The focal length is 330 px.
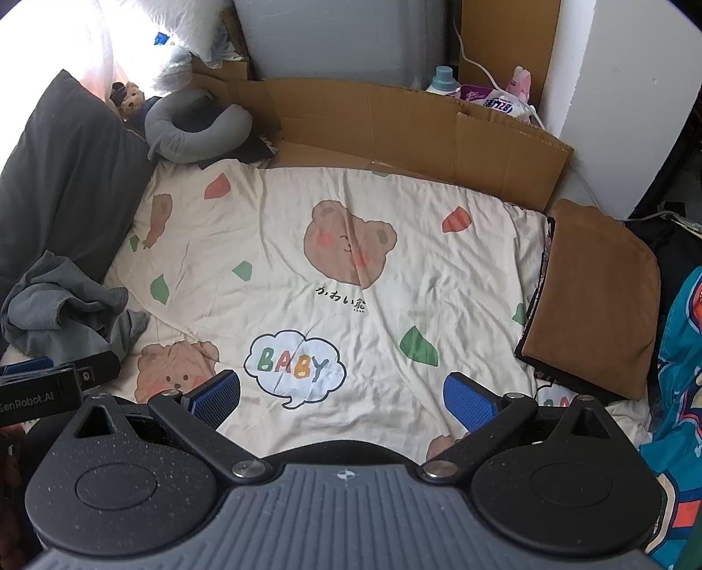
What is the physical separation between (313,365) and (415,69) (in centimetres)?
67.0

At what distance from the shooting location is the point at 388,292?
612 millimetres

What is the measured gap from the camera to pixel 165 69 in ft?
1.97

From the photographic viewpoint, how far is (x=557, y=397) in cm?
47.6

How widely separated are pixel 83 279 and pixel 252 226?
17.00 inches

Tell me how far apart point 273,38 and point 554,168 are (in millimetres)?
695

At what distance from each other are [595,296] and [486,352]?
0.23 meters

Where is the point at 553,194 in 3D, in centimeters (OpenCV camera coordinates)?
(45.0, -23.6, 59.8)

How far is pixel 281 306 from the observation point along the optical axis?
0.62m

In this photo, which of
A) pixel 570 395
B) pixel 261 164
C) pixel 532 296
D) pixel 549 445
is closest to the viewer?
pixel 549 445

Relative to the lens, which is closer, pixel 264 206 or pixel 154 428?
pixel 154 428

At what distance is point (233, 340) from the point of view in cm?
59.5

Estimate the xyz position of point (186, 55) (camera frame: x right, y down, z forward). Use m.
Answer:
(-0.432, -0.641, 0.590)

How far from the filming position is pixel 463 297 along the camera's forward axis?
1.932ft

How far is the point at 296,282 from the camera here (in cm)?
63.9

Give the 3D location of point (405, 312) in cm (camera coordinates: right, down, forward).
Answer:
(9.8, 2.3, 58.8)

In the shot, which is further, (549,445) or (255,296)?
(255,296)

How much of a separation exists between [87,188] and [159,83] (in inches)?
14.02

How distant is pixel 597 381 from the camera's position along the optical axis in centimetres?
43.8

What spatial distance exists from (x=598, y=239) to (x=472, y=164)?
31.6 cm

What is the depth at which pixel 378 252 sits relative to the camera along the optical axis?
2.152 ft

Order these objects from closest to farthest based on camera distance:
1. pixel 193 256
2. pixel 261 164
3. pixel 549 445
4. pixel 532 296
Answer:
pixel 549 445
pixel 532 296
pixel 193 256
pixel 261 164

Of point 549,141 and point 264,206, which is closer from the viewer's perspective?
point 549,141
